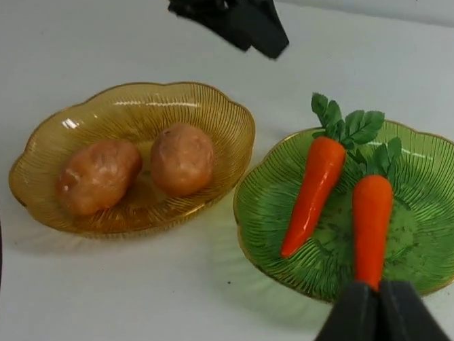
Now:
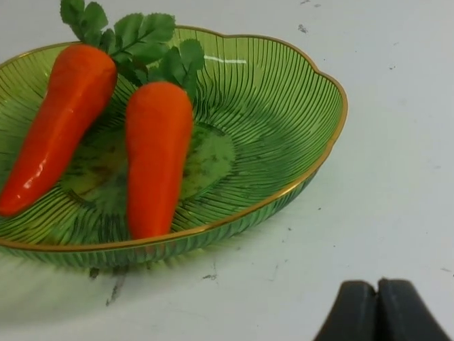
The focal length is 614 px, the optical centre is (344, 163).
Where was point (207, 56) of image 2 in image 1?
[404, 149]
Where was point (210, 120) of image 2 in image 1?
[401, 195]
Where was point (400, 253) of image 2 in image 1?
out of view
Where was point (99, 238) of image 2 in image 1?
[336, 280]
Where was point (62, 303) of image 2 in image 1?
[314, 318]
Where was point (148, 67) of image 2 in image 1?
[367, 159]
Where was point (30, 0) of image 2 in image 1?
[280, 61]
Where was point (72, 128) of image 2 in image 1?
[322, 203]
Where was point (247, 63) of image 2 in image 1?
[429, 157]
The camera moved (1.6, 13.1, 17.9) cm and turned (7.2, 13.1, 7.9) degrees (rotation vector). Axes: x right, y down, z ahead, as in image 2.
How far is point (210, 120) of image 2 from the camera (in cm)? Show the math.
Match in image 1: (401, 195)
Lens distortion: small
Corrected for the turn = (401, 195) rotated by (-7.2, -13.1, -7.9) degrees = (269, 275)
Parallax in y = 275 - 120 = 155 px
Pixels from centre = 275 - 163 = 112 px
Depth = (focal length * move down - pixels from centre * move ahead) / parallax = (614 * 13.1 - 112 * 17.9) / 155 = (8043.4 - 2004.8) / 155 = 6038.6 / 155 = 39.0 cm
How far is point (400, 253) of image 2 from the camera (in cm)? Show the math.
Match in image 1: out of view, so can't triangulate
Estimated depth: about 31.7 cm
